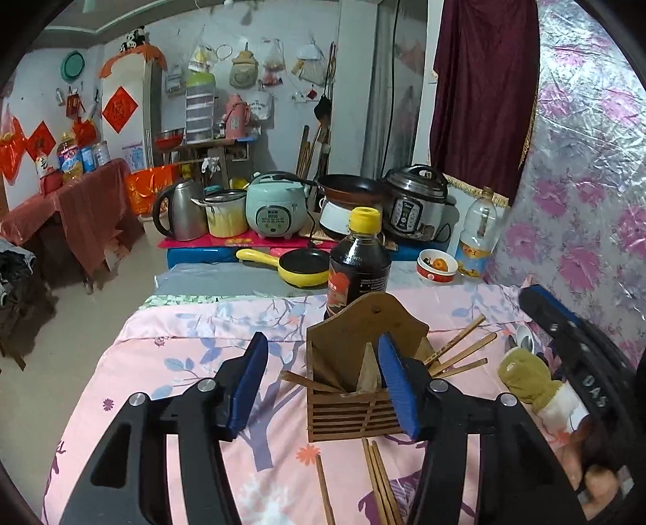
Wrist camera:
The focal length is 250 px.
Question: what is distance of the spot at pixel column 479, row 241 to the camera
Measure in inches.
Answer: ~24.4 in

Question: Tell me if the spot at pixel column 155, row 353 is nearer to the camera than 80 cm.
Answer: yes

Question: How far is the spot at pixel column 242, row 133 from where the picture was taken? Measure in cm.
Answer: ~162.0 cm

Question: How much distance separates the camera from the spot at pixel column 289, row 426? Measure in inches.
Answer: ~11.5 in

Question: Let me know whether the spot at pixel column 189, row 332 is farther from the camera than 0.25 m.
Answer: yes

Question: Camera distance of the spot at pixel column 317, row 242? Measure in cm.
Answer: ~85.8 cm

